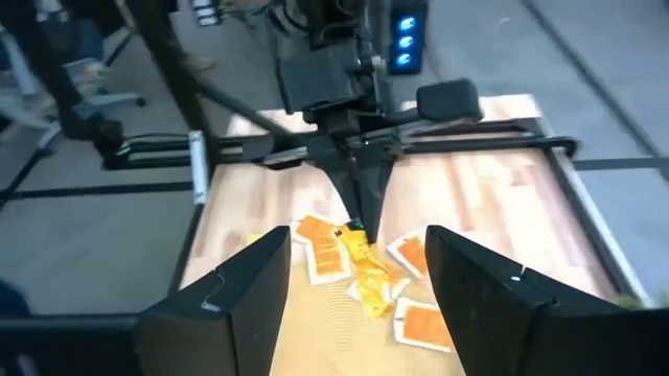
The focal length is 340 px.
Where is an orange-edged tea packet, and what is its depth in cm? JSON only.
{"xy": [419, 324], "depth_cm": 52.3}
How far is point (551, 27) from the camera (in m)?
2.631
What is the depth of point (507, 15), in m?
2.815
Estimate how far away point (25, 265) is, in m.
1.664
